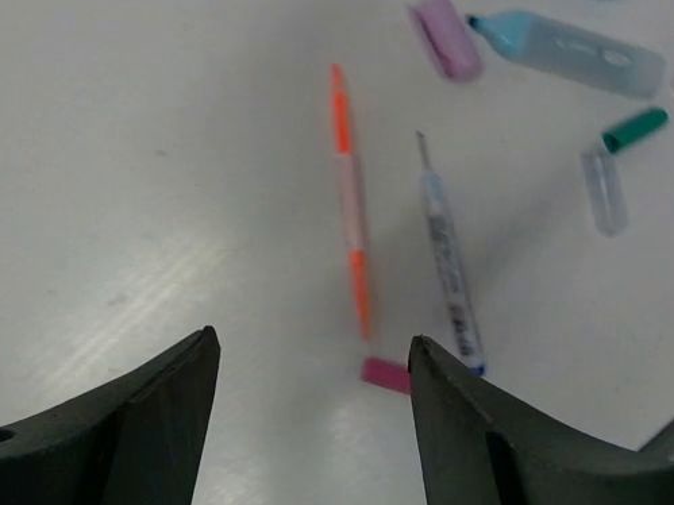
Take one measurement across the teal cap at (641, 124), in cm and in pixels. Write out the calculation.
Real span ≈ 3.5 cm
Endpoints: (605, 144), (665, 112)
Apparent span = √((665 − 605)² + (144 − 112)²) = 68 px
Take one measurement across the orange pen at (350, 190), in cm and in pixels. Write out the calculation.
Real span ≈ 13.9 cm
Endpoints: (338, 65), (366, 339)
Apparent span = √((366 − 338)² + (339 − 65)²) = 275 px
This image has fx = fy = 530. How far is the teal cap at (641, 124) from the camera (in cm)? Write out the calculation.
Depth = focal length × real span ÷ apparent span = 530 × 3.5 ÷ 68 = 27.3 cm
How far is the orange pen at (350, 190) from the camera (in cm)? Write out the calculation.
Depth = focal length × real span ÷ apparent span = 530 × 13.9 ÷ 275 = 26.8 cm
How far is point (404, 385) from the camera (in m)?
0.269
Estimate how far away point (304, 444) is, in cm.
27.2
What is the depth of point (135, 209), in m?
0.263
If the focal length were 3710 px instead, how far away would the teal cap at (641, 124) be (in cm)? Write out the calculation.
Depth = focal length × real span ÷ apparent span = 3710 × 3.5 ÷ 68 = 191.0 cm
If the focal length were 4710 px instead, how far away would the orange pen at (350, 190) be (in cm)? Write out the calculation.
Depth = focal length × real span ÷ apparent span = 4710 × 13.9 ÷ 275 = 238.1 cm
